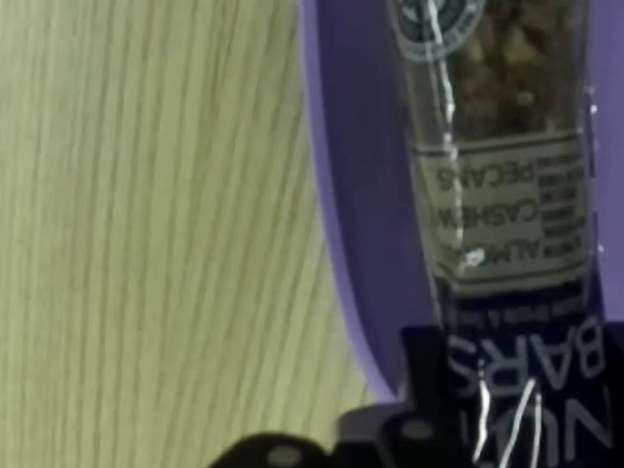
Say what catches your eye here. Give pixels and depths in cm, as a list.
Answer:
- nut bar [504,98]: 14.1 cm

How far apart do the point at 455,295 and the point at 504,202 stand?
0.017m

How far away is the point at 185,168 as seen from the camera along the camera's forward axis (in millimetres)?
214

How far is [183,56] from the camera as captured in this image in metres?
0.209

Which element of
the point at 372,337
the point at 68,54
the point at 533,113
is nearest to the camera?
the point at 533,113

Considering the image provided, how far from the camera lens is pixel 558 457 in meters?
0.148

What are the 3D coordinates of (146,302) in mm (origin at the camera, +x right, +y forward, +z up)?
(-40, 223, -17)

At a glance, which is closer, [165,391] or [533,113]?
[533,113]

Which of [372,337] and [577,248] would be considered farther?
[372,337]

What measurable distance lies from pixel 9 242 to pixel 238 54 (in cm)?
7.2

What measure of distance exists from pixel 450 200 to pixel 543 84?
2.3 centimetres

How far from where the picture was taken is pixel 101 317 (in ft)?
0.740

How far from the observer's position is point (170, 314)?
223 millimetres

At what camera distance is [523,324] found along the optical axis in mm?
147

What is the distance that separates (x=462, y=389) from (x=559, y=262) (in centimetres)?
2.6

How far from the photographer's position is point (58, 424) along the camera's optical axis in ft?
0.768

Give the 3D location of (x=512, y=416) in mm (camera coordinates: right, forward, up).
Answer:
(33, 148, -30)

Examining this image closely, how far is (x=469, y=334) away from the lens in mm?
148
